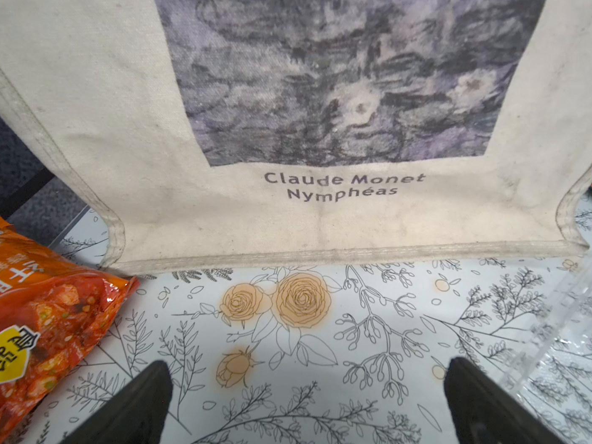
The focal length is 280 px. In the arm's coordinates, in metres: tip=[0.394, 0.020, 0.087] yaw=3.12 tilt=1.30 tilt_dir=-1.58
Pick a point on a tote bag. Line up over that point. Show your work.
Tote bag: pixel (334, 203)
Spot straight below the gripper: (311, 428)
Gap right in the picture ≈ 0.021 m
Gap up in the picture ≈ 0.113 m
Picture right, in the arm's axes = (cos(yaw), sin(yaw)) = (cos(3.12), sin(3.12)) = (-1.000, 0.022)
Picture up, in the arm's axes = (-sin(yaw), cos(yaw)) = (-0.022, -1.000)
Move = gap right * picture right + gap up * picture up = 0.021 * (-1.000, 0.022) + 0.113 * (-0.022, -1.000) = (-0.023, -0.113) m
Goal = tip + move = (0.394, 0.020) + (-0.023, -0.113) = (0.371, -0.093) m
Length of the move = sqrt((-0.023)^2 + (-0.113)^2) = 0.115 m
Lined up to begin with (within 0.02 m)? 0.115 >= 0.02, so no
